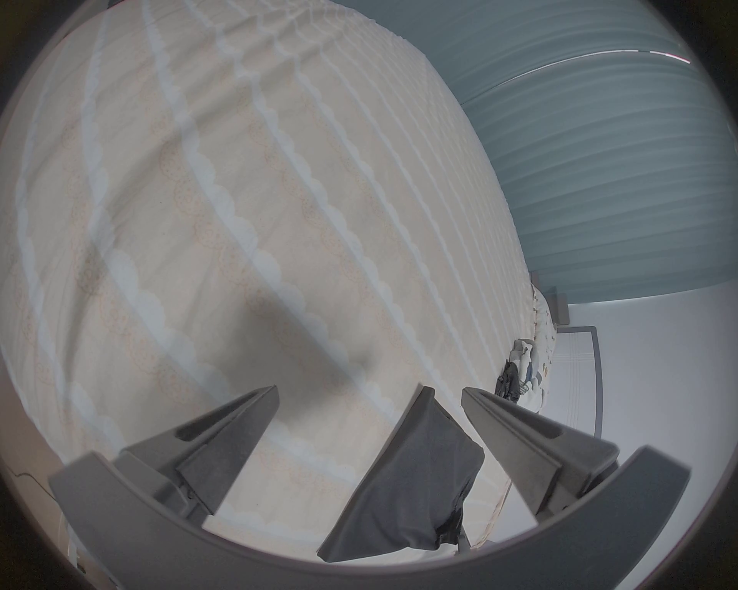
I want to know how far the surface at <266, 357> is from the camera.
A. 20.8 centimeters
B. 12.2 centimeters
B
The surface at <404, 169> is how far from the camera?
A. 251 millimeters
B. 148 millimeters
A
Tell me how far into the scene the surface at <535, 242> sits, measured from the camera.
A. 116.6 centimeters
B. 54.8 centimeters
A
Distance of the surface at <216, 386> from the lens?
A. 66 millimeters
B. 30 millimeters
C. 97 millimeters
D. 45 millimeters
C
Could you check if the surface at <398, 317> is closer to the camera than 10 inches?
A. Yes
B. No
A
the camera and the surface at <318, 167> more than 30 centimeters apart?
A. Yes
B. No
B
